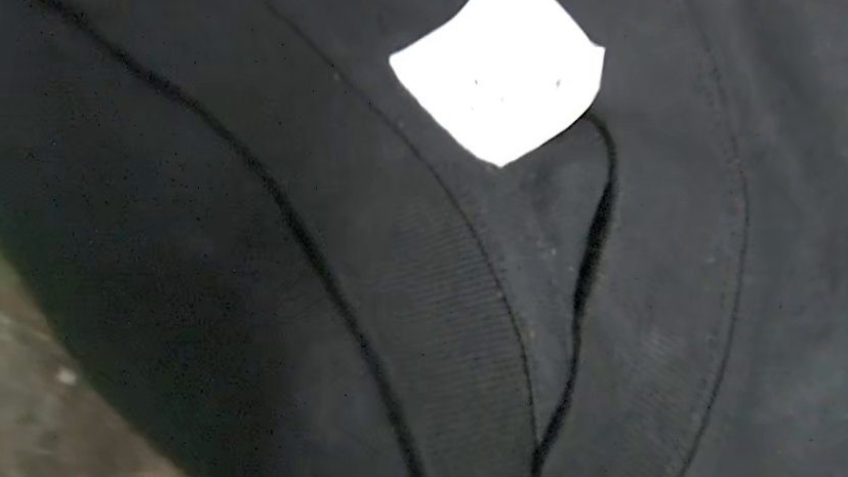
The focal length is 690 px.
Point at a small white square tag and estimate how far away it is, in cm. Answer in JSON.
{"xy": [497, 67], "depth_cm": 13.6}
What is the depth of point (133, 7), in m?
0.145
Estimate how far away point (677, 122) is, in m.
0.134
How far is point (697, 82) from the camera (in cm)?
13.4
